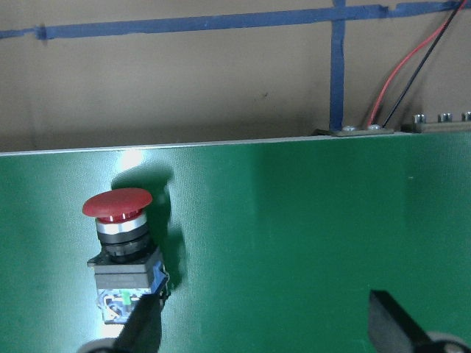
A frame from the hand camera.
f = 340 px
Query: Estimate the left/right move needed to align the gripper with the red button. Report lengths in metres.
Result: Seen from the wrist camera, the red button is offset from the fingertips by 0.081 m left.
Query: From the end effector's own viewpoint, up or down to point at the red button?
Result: To face the red button head-on, the arm should shift in its camera frame up.
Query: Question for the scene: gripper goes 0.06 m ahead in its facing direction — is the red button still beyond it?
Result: No.
